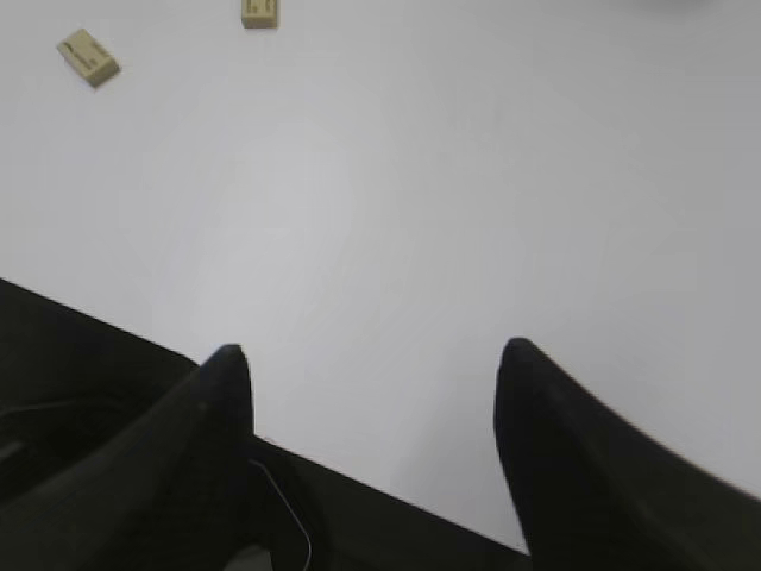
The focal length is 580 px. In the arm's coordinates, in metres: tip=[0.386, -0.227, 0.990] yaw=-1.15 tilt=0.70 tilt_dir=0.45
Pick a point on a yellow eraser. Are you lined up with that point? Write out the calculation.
Yellow eraser: pixel (83, 52)
Spot straight below the gripper: (378, 412)
Error right in the image ≈ -0.178 m
Error up in the image ≈ 0.216 m
Image right, in the arm's axes = (cos(yaw), sin(yaw)) = (cos(-1.15), sin(-1.15)) = (0.408, -0.913)
Image up, in the arm's axes = (-sin(yaw), cos(yaw)) = (0.913, 0.408)
Move = error right × image right + error up × image up = -0.178 × (0.408, -0.913) + 0.216 × (0.913, 0.408) = (0.125, 0.251) m
Goal = tip + move = (0.386, -0.227) + (0.125, 0.251) = (0.511, 0.024) m
Distance to move = √(0.125² + 0.251²) = 0.280 m
Lined up (within 0.02 m)? 0.280 ≥ 0.02, so no
